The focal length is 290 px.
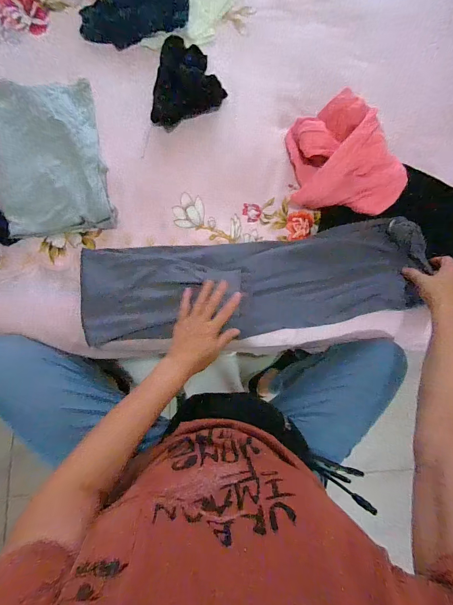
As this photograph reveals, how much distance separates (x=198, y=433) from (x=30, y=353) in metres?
0.35

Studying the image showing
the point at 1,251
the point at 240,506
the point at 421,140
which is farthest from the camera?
the point at 421,140

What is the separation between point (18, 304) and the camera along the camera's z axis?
21.93 inches

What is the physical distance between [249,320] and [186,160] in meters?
0.37

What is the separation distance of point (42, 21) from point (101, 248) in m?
0.54

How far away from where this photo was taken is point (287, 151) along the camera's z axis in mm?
641

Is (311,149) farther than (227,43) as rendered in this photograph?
No

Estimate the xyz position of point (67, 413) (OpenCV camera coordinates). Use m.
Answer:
(-0.294, 0.205, 0.526)

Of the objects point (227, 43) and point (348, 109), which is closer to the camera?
point (348, 109)

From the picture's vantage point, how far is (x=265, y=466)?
1.143ft

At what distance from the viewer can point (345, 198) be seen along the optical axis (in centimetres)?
60.6

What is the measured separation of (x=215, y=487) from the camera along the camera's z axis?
33.4cm

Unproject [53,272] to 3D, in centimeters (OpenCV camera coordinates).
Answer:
(-34.6, -6.0, 58.1)

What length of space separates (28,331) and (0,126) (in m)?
0.42

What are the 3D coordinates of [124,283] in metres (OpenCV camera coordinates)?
(-0.202, -0.037, 0.574)

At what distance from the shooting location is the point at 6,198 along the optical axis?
0.57m

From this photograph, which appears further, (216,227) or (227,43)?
(227,43)

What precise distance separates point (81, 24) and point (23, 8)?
0.407 feet

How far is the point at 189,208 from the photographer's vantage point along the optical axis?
0.61m

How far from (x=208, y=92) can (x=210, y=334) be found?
0.54 metres

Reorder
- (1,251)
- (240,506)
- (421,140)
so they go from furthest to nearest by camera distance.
(421,140) > (1,251) > (240,506)

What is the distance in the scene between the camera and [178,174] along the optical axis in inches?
24.60

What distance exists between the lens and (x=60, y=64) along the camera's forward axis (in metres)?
0.66
